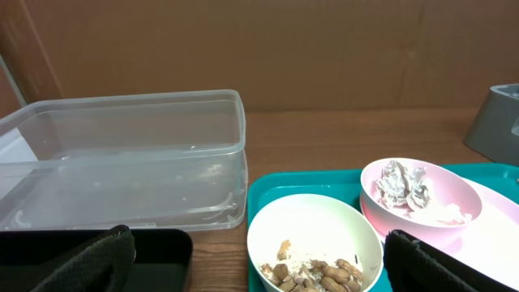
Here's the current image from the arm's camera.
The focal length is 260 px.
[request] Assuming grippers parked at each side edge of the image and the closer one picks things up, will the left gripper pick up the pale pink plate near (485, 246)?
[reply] No
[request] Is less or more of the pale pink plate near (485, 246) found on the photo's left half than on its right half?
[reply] Less
